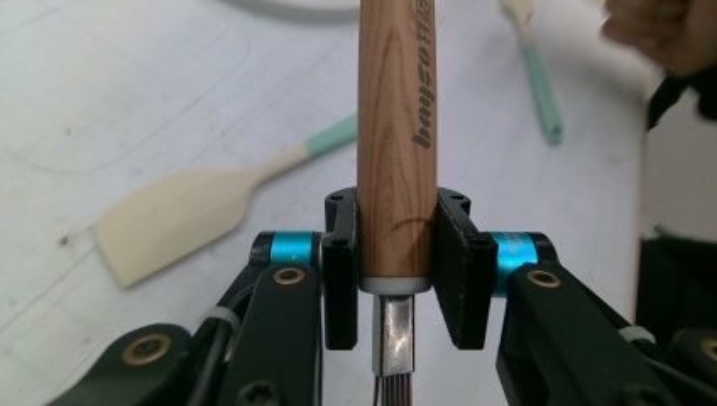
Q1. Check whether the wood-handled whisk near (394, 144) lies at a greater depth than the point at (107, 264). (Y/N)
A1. N

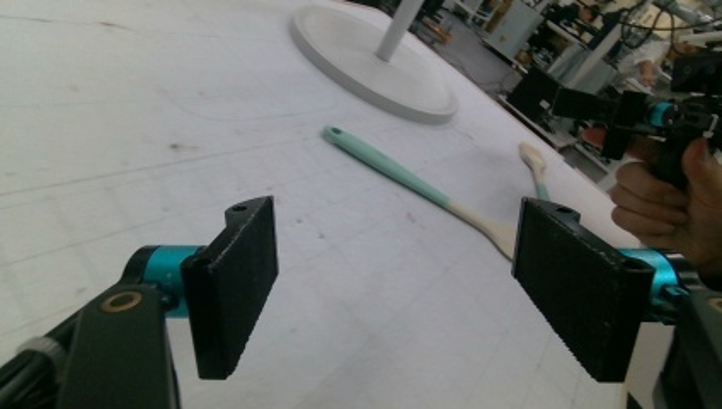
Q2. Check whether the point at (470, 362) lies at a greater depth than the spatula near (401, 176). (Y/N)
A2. N

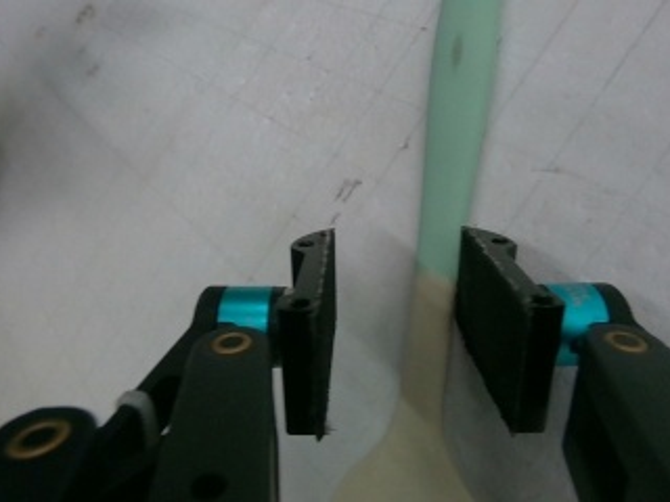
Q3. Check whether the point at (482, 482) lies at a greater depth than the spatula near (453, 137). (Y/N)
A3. N

